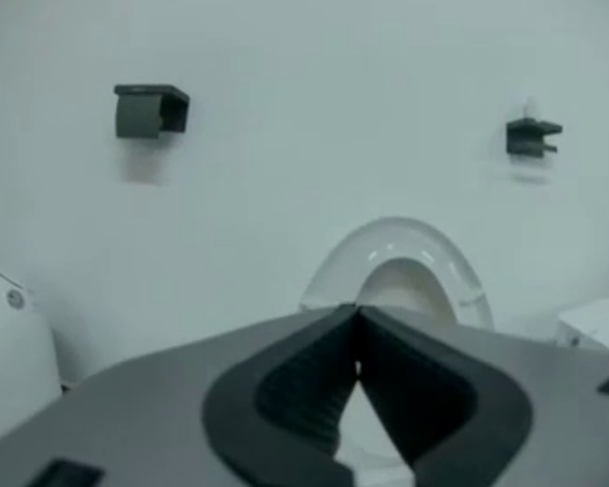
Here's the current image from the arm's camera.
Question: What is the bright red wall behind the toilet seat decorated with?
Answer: The wall isn't red; it's a plain pale grey-white.

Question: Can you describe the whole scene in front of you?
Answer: You are facing a pale wall in what looks like a bathroom, with a raised white toilet seat near the middle. Two dark fixtures are mounted on the wall, one on the upper left and a smaller one on the right. Your dark gripper fills the lower part of the view, and parts of white objects show at the left and right edges.

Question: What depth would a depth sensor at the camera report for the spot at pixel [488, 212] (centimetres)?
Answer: 70.4 cm

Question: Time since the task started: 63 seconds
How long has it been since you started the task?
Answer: 63 seconds

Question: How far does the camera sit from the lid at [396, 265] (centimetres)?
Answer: 42.0 cm

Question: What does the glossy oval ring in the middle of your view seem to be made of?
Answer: It seems to be made of smooth, shiny white plastic.

